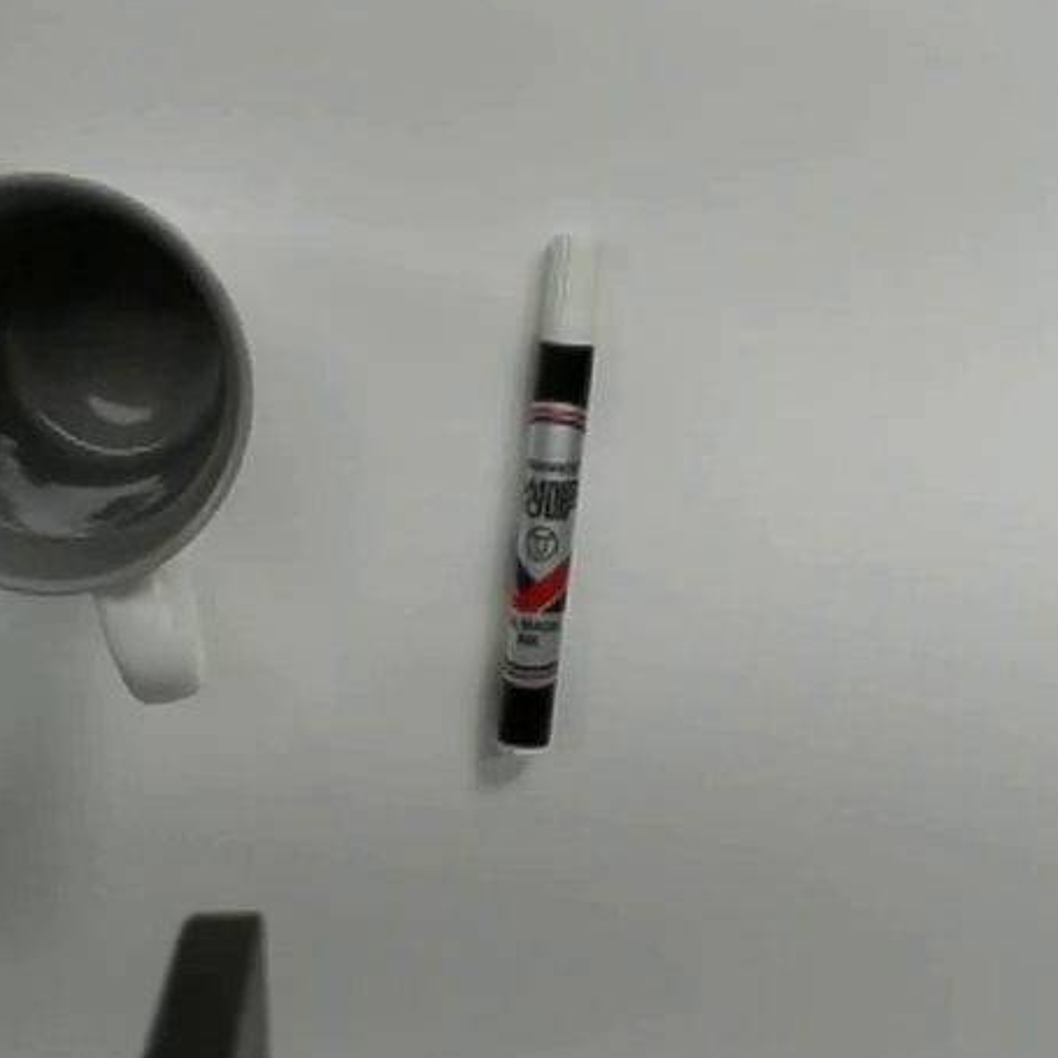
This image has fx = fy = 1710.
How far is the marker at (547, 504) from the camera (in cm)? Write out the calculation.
Physical size ~ 14.3 cm
Opposite edges: (521, 751), (577, 235)
Apparent size = sqrt((577 - 521)**2 + (751 - 235)**2) = 519 px
Depth = focal length * physical size / apparent size = 1710 * 14.3 / 519 = 47.1 cm
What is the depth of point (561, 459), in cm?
47.1
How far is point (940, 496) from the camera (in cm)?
49.3
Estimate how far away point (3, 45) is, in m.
0.446
